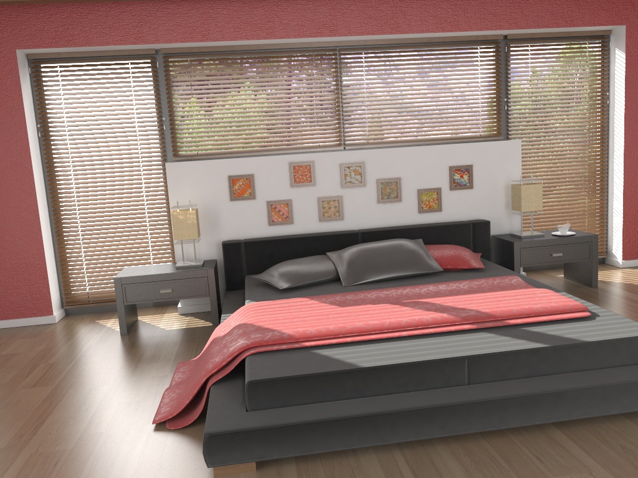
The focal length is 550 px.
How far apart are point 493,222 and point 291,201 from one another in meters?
1.71

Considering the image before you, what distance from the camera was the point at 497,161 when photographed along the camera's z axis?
4.60m

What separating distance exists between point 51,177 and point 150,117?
0.92m

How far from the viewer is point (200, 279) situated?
397cm

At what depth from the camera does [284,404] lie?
223 cm

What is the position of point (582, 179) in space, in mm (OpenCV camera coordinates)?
(2393, -541, 5023)

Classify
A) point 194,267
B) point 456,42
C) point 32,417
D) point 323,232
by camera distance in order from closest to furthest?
point 32,417
point 194,267
point 323,232
point 456,42

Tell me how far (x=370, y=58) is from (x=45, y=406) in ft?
11.4

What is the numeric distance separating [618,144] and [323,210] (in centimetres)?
273

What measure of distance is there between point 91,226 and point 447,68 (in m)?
3.28

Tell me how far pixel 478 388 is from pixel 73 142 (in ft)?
12.0

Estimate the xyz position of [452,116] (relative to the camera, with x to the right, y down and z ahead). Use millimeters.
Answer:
(1153, -1066, 4788)

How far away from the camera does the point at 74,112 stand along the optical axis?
4364 mm

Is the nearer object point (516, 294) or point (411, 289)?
point (516, 294)

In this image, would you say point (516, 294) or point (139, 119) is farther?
point (139, 119)

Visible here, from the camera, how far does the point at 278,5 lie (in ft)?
14.1

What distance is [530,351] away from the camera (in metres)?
2.34

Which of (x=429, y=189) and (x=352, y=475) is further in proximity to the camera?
(x=429, y=189)

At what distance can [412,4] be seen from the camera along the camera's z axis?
14.5ft

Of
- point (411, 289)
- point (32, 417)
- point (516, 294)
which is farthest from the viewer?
point (411, 289)

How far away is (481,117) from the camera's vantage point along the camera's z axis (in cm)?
483

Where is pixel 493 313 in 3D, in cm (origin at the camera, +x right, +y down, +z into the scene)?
(86, 37, 271)

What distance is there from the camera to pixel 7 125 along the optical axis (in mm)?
4156
